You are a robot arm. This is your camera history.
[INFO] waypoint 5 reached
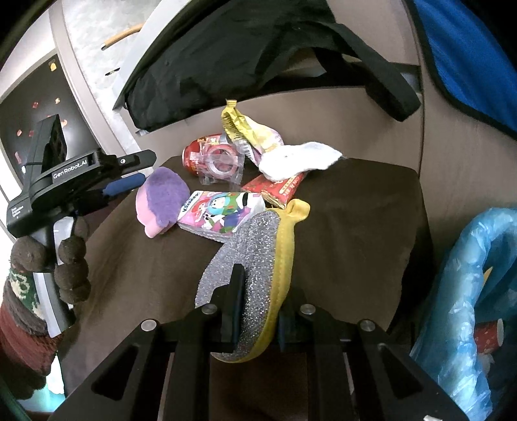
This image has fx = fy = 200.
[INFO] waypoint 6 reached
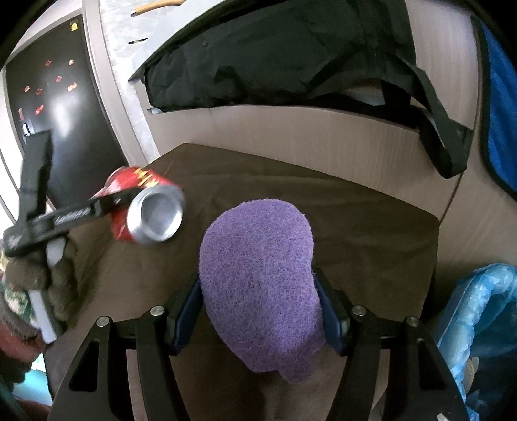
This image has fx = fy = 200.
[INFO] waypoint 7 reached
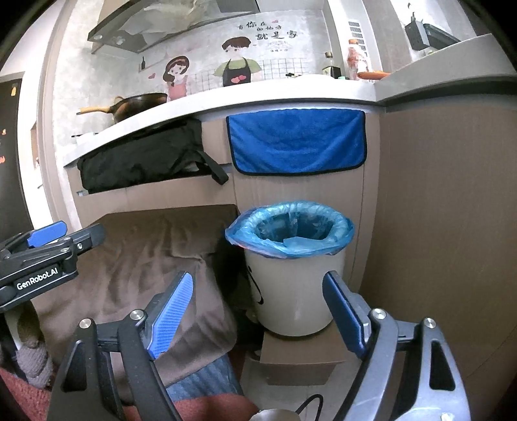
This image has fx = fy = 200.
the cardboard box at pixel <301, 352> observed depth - 40 centimetres
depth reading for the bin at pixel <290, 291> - 37 centimetres
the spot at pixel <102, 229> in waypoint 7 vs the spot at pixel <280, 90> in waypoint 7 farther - The spot at pixel <280, 90> in waypoint 7
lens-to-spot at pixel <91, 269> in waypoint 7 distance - 31 centimetres
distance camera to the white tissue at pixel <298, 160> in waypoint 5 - 20 centimetres
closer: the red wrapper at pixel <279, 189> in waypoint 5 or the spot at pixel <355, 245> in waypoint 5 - The spot at pixel <355, 245> in waypoint 5
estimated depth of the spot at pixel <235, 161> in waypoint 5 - 26 centimetres
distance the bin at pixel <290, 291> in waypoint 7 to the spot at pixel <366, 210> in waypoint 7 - 33 centimetres
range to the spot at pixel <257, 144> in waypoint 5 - 25 centimetres
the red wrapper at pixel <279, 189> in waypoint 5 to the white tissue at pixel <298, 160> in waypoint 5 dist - 4 centimetres
